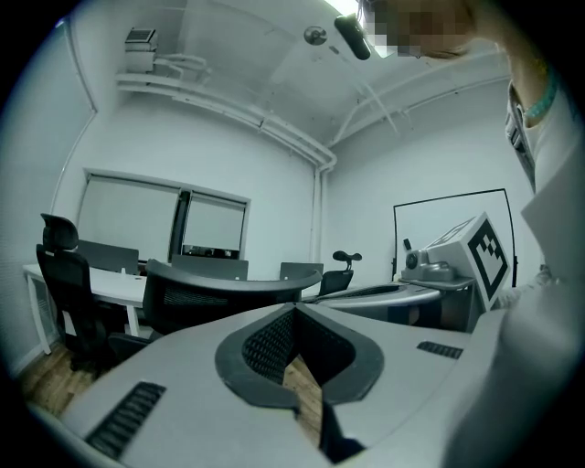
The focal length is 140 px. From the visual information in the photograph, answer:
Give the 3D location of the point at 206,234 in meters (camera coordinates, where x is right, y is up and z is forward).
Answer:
(-0.994, 0.013, 1.465)

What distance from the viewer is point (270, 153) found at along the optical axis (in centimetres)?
183.3

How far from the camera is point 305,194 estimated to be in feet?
7.09

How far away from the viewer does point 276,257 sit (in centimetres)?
176.9

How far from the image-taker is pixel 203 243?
4.729 ft

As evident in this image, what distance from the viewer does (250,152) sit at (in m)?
1.66

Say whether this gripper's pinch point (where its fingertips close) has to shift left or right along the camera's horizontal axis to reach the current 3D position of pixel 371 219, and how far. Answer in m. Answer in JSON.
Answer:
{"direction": "right", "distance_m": 1.099}

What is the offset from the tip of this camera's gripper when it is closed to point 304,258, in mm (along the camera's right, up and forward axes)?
(193, -287, 1933)

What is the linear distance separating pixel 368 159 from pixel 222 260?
247.0 centimetres

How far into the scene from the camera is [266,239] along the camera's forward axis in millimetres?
1708

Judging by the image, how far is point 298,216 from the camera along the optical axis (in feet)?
6.68

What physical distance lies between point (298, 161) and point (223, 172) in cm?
124.2

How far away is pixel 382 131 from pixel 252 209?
2372mm

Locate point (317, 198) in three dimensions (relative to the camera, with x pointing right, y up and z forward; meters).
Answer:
(0.440, 0.618, 2.254)

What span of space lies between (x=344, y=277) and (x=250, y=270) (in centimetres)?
102.9

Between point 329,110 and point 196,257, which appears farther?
point 329,110

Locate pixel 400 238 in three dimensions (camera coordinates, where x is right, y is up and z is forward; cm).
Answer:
(107.2, -2.5, 115.0)

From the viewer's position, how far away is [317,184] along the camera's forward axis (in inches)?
89.75

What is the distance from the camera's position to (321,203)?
2293 millimetres

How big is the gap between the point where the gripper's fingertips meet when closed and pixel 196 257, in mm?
1432

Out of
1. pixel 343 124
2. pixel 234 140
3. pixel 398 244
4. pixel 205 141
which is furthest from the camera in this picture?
pixel 343 124

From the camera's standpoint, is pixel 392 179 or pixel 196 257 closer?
pixel 196 257

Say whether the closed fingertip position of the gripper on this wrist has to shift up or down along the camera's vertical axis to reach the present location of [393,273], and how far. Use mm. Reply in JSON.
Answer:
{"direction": "down", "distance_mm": 325}

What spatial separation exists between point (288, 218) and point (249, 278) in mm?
955

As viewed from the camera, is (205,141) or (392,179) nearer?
(205,141)

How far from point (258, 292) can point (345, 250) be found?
2024 millimetres

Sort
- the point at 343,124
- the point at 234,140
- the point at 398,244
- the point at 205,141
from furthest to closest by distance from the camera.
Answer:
1. the point at 343,124
2. the point at 234,140
3. the point at 205,141
4. the point at 398,244
